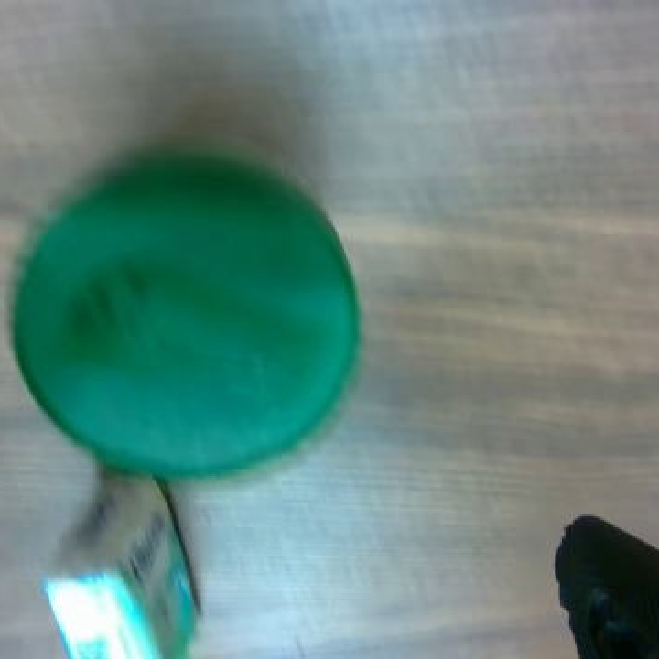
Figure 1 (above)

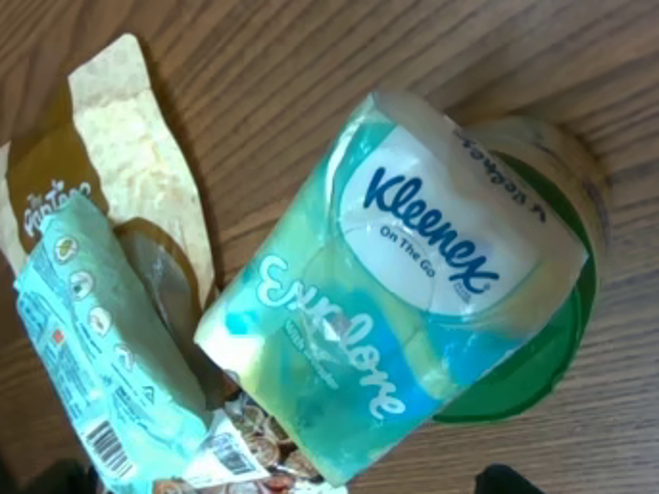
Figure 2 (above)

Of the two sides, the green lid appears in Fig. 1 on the left.
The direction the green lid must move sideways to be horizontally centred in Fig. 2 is left.
